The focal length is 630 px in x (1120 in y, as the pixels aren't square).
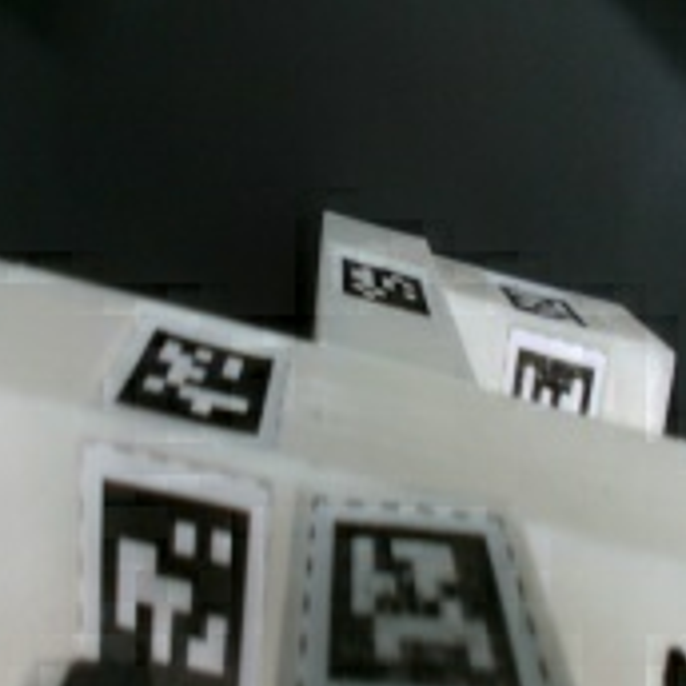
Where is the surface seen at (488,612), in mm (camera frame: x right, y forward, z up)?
(17, 71, -17)

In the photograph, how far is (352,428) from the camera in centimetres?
9.7

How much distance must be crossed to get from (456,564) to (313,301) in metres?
0.11

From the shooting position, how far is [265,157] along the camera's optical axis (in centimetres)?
17.7

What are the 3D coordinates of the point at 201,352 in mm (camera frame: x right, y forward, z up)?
(-24, 106, -1)

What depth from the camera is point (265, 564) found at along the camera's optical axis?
0.09 meters

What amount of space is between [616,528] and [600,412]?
0.259ft

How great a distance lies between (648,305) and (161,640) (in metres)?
0.15

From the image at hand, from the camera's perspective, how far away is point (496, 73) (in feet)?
0.57

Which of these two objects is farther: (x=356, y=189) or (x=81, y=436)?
(x=356, y=189)

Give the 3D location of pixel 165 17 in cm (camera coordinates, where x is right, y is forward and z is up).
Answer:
(-4.7, 17.1, 4.9)

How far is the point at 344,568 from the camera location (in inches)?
2.98

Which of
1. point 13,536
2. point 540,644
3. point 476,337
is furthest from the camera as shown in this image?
point 476,337

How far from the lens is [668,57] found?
17.3 cm

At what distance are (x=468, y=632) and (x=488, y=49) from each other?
0.407 ft

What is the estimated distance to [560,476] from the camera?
0.10m

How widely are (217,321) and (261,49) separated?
0.232ft

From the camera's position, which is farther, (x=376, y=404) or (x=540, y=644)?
(x=376, y=404)

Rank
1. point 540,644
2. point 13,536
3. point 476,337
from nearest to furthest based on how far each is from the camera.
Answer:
1. point 540,644
2. point 13,536
3. point 476,337

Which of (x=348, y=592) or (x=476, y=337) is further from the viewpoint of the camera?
(x=476, y=337)

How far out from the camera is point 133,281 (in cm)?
18.3

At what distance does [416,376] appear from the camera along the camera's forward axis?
115 millimetres

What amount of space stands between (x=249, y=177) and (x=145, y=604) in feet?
0.32
